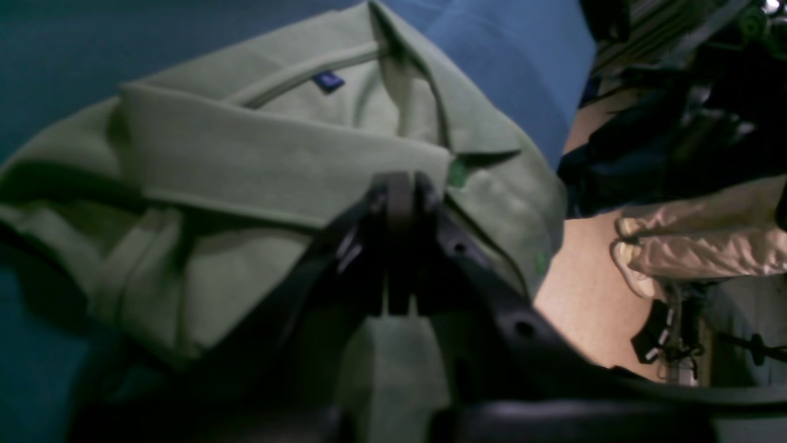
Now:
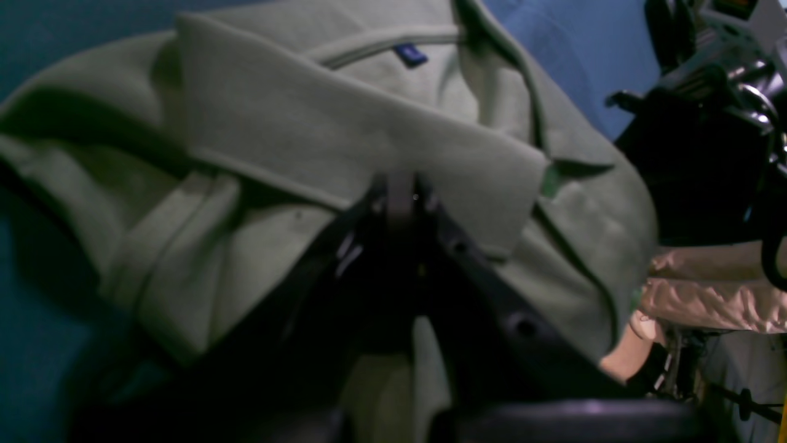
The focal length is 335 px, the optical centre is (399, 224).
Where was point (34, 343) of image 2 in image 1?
[48, 363]
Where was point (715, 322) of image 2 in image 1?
[711, 272]
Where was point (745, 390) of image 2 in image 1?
[755, 335]
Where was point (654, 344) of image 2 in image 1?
[654, 301]
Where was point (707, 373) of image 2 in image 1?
[713, 322]
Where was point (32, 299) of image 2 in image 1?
[42, 330]
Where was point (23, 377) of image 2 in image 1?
[44, 390]
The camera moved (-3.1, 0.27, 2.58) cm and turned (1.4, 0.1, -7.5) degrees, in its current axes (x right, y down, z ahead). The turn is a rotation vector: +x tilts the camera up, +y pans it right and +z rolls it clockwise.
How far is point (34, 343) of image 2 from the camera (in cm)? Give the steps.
In image 1: (48, 363)
Lens distortion: too large to triangulate
Estimated depth ≈ 9.6 cm
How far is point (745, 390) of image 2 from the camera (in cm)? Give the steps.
In image 1: (755, 335)
Lens distortion: too large to triangulate
Estimated depth ≈ 193.4 cm
